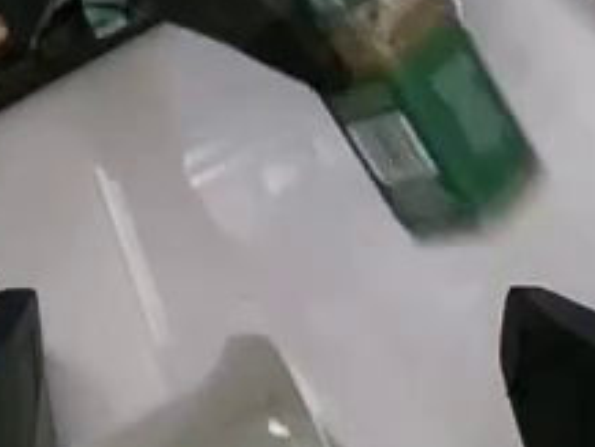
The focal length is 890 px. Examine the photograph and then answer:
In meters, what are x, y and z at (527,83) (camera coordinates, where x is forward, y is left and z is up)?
(0.602, -0.148, 0.093)

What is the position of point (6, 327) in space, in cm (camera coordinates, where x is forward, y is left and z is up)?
(9.1, 3.0, -1.1)

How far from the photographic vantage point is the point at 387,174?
311 millimetres

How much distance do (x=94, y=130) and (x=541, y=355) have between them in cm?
64.5

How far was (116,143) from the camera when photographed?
2.267ft

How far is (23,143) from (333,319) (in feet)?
1.088

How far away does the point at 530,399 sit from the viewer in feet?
0.340

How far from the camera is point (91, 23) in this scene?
74.3cm

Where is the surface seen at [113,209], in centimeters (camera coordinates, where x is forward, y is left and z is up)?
(65.3, 13.7, 1.1)

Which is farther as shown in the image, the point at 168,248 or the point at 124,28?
the point at 124,28

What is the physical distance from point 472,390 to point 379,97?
0.818ft

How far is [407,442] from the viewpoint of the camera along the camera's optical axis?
48.9cm

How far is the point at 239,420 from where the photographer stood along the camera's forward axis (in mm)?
509

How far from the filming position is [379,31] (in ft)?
0.933

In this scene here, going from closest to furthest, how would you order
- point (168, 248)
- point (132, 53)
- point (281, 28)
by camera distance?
point (281, 28), point (168, 248), point (132, 53)

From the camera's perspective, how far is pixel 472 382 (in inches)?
19.61

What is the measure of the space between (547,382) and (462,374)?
0.412m

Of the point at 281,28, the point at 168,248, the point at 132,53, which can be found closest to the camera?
the point at 281,28

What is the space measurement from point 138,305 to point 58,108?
0.752 ft

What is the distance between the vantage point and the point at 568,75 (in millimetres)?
596

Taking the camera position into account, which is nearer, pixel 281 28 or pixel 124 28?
pixel 281 28

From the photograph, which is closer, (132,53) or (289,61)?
(289,61)

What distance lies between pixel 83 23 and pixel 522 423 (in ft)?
2.337
